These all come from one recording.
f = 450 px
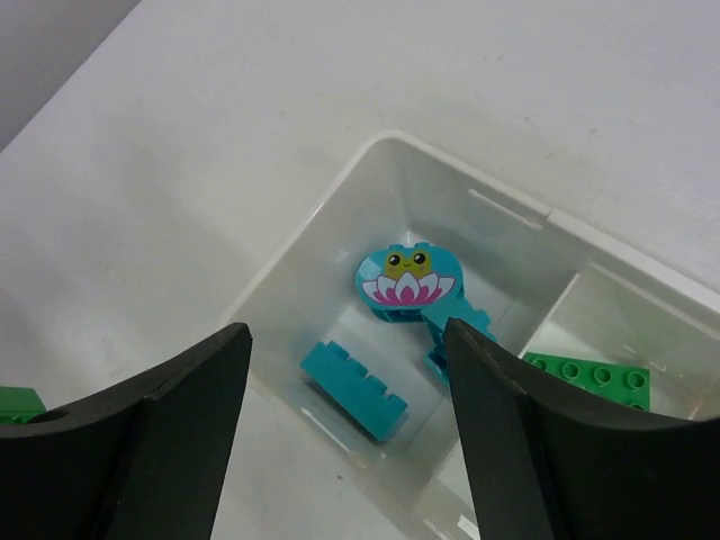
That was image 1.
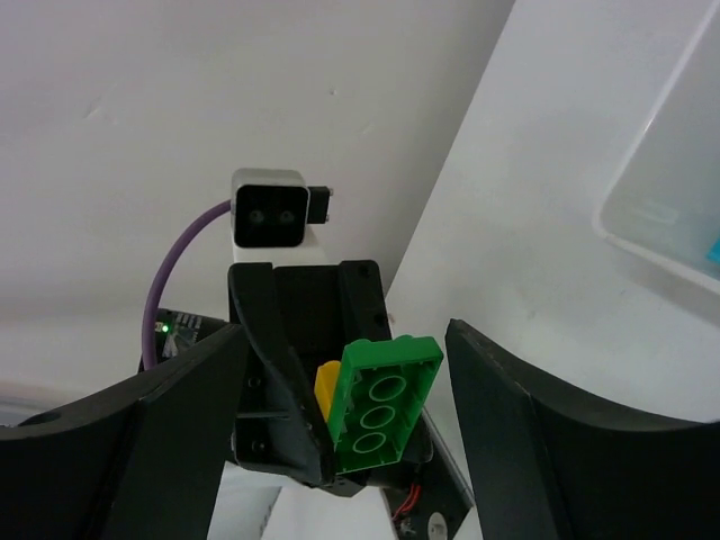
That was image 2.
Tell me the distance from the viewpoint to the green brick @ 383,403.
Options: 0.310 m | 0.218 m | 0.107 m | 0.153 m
0.153 m
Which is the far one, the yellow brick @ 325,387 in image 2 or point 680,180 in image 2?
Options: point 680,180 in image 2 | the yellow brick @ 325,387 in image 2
point 680,180 in image 2
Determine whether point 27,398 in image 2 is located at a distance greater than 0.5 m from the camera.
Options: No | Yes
Yes
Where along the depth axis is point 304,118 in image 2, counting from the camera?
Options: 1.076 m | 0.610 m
0.610 m
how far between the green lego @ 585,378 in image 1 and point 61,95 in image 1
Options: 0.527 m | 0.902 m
0.527 m
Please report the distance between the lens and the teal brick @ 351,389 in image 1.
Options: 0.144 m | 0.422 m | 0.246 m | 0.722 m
0.246 m
